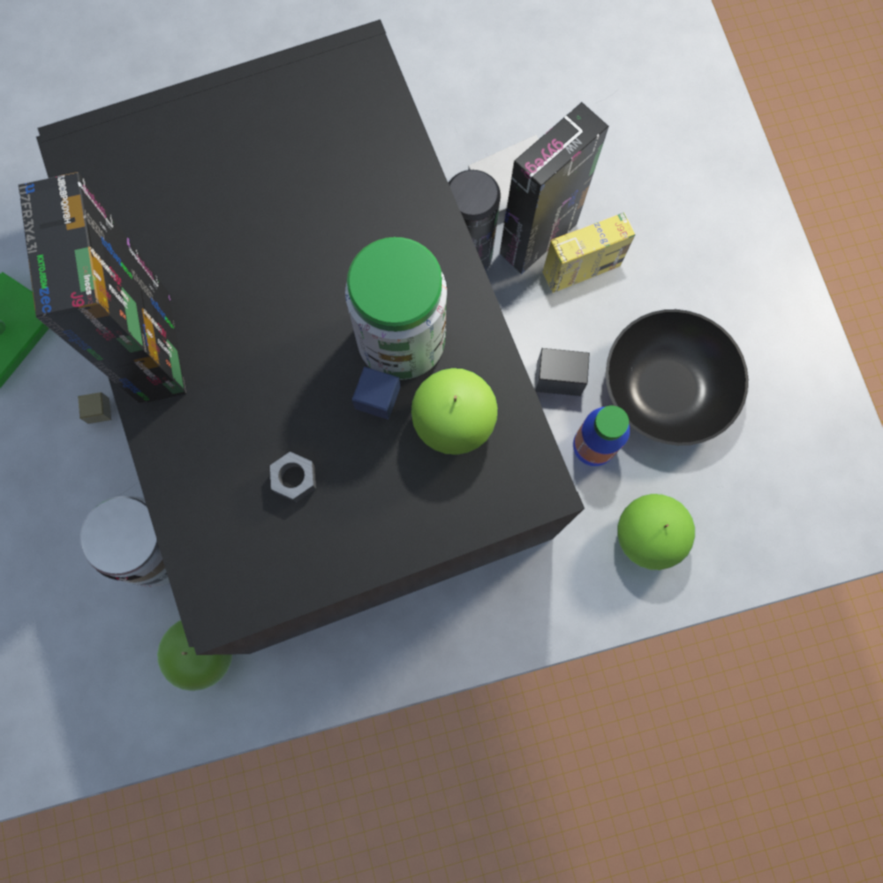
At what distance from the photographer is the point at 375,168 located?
2.471 feet

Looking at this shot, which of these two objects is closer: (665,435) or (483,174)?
(483,174)

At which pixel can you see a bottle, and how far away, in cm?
(601, 435), 80.7 cm

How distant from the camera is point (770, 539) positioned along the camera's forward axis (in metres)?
0.874

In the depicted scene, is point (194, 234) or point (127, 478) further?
point (127, 478)

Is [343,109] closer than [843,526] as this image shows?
Yes

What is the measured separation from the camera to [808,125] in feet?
6.026

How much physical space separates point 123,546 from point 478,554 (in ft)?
1.024

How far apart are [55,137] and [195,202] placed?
140 millimetres

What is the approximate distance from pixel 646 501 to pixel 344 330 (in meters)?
0.329

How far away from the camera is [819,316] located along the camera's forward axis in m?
0.930

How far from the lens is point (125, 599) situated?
85.7 centimetres

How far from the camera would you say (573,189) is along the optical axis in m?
0.840

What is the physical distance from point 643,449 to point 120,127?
579mm

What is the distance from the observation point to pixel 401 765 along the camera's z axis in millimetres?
1536

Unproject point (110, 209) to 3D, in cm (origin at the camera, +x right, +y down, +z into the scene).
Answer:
(-28.2, -19.7, 74.3)

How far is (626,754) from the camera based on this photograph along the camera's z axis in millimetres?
1542

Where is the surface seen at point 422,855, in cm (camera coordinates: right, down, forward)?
(-3.3, 71.2, 150.2)
